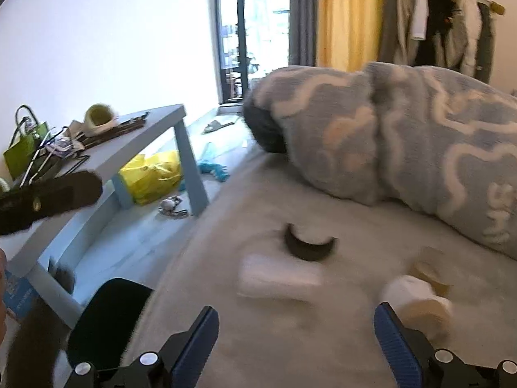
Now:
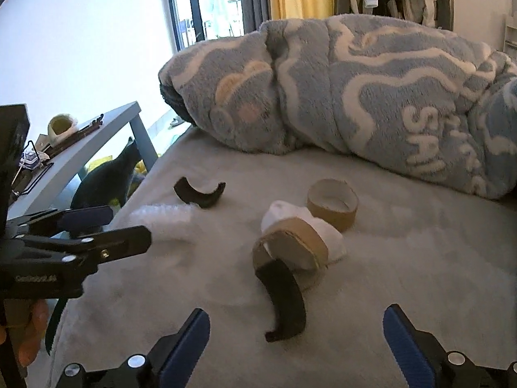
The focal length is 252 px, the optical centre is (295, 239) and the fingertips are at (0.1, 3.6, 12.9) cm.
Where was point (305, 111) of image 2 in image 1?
[407, 171]
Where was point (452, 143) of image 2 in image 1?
out of view
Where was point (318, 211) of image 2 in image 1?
[434, 285]
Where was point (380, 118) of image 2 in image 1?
[470, 191]
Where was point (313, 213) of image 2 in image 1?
[434, 289]
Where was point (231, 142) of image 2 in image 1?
[322, 184]
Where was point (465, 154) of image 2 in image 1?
out of view
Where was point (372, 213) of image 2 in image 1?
[458, 281]
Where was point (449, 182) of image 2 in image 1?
[507, 251]
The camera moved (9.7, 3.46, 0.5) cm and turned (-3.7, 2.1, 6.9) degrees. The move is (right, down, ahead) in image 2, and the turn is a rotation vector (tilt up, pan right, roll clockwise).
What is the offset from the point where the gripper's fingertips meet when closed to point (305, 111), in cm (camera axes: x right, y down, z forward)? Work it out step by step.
In image 1: (407, 171)
Lens distortion: too large to triangulate
Depth by eye: about 25.7 cm
Right of the camera: about 1.1 cm
Down from the camera: about -14.5 cm
Offset = (right, down, depth) - fingertips = (1.1, -14.5, 25.7) - (0.1, 3.6, 12.9) = (1.0, -18.1, 12.8) cm
Would the fingertips close on that exact spot? no
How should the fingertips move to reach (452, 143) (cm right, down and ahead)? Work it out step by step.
In image 1: out of view, so can't triangulate
Depth by eye: about 24.0 cm
Right of the camera: about 18.7 cm
Down from the camera: about -11.5 cm
Offset = (right, down, depth) - fingertips = (18.7, -11.5, 24.0) - (0.1, 3.6, 12.9) = (18.6, -15.1, 11.1) cm
Would the fingertips close on that exact spot? no
